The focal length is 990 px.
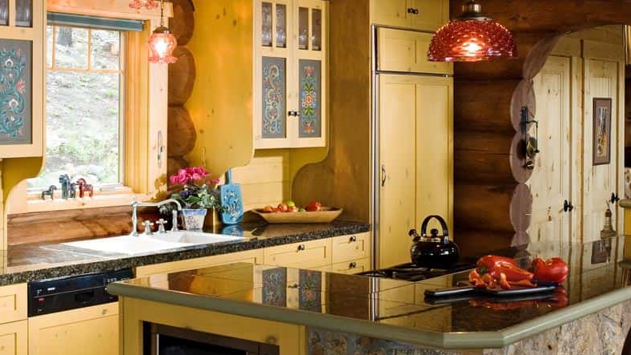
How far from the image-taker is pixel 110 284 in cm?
322

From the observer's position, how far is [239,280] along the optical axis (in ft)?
10.6

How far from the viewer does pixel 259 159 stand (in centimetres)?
611

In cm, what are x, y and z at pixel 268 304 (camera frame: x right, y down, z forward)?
(-13, 36, 281)

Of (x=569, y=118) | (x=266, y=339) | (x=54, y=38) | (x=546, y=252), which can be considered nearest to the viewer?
(x=266, y=339)

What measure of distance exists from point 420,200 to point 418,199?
0.03m

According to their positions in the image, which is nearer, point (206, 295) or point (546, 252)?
point (206, 295)

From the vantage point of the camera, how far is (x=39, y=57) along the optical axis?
14.5 ft

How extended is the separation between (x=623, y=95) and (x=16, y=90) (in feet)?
20.4

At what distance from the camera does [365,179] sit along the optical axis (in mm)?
6081

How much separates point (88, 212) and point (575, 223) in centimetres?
446

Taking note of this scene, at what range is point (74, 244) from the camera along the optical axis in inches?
191

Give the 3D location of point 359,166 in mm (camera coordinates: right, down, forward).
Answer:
(273, -69, 6109)

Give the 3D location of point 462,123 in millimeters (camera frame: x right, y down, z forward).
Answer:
(1025, -381, 6958)

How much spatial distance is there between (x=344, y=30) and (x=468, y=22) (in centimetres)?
232

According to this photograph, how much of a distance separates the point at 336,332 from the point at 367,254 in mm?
3324

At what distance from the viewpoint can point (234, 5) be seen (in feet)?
18.5

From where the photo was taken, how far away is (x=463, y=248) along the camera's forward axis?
6.99 m

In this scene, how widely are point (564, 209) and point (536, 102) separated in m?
1.03

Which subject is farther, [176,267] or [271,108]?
[271,108]

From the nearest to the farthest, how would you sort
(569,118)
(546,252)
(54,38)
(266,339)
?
(266,339) < (546,252) < (54,38) < (569,118)

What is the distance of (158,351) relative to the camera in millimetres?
3164
